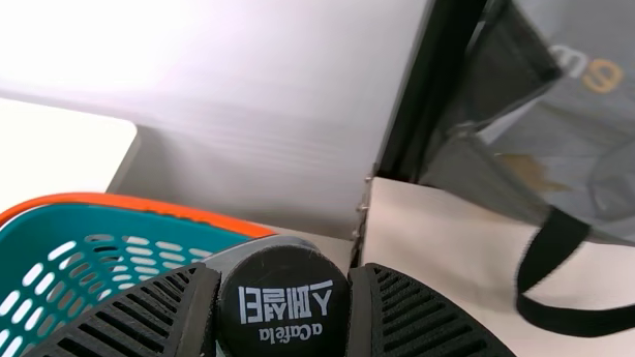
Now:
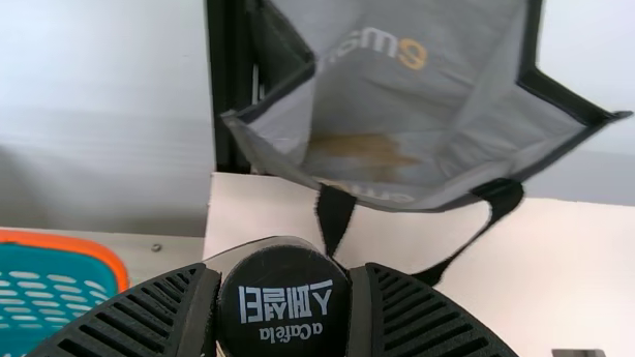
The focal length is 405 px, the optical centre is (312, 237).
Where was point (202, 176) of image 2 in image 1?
[330, 178]
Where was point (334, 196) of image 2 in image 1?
[563, 221]
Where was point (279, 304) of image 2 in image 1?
moved
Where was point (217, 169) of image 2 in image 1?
[377, 174]
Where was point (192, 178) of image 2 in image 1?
[321, 179]
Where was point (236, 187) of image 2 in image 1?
[397, 195]
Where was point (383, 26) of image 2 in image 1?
[577, 45]
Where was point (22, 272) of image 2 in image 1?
[200, 251]
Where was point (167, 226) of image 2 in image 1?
[282, 221]
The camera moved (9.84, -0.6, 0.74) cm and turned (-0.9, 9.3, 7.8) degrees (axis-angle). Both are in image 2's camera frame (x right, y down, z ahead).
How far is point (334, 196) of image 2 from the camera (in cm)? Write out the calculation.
Match in image 1: (563, 221)
Lens distortion: small
Corrected for the turn = (563, 221) rotated by (0.9, -9.3, -7.8) degrees = (476, 189)
Shift in x = 476 − 334 = 142 px
Pixels from centre = 476 − 312 = 164 px
Depth = (focal length × move right − pixels from centre × move ahead) / shift = (405 × 9.84 − 164 × 0.74) / 142 = (3985.2 − 121.36) / 142 = 3863.84 / 142 = 27.2 cm
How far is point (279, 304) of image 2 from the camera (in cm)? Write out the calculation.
Match in image 1: it moved, so can't triangulate
Depth by eye ≈ 11.1 cm
